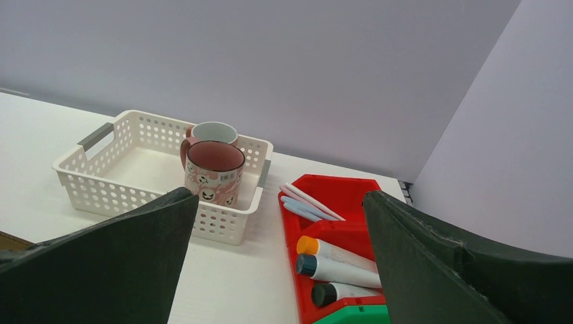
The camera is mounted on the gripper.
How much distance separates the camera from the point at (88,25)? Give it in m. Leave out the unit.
0.605
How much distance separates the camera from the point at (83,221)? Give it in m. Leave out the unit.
0.435
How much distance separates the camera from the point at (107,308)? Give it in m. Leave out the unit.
0.075
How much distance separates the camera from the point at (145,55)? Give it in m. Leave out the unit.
0.628
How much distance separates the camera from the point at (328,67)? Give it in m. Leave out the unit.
0.605
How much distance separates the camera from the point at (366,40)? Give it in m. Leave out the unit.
0.570
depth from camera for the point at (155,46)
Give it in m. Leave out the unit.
0.615
